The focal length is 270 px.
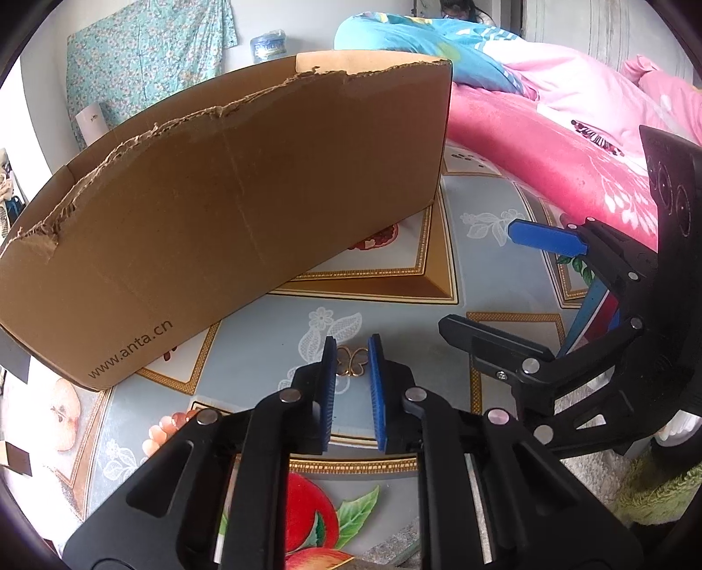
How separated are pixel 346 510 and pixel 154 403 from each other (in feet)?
0.390

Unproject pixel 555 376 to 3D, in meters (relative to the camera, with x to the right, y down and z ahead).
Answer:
(0.071, 0.034, 0.070)

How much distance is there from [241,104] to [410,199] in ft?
0.429

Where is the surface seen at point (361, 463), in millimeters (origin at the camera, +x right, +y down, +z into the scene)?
(4, 79, 96)

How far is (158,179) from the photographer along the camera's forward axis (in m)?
0.076

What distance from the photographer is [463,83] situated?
1.348ft

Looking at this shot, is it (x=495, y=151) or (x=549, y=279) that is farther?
(x=495, y=151)

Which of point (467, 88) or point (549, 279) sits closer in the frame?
point (549, 279)

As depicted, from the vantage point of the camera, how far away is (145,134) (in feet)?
0.206

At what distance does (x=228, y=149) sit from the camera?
0.287ft

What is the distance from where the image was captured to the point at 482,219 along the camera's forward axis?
0.620 ft

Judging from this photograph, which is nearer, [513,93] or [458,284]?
[458,284]

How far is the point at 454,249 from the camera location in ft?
0.561

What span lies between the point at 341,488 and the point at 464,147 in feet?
1.063

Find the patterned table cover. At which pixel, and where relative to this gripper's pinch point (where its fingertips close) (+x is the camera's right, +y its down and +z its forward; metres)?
(408, 281), offset (0.033, -0.033, 0.026)

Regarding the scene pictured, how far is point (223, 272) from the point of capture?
0.126 metres

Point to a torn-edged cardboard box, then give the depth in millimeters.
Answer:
(220, 197), 99 millimeters

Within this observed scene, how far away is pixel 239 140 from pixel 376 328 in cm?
11.0

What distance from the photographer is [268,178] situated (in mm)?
108
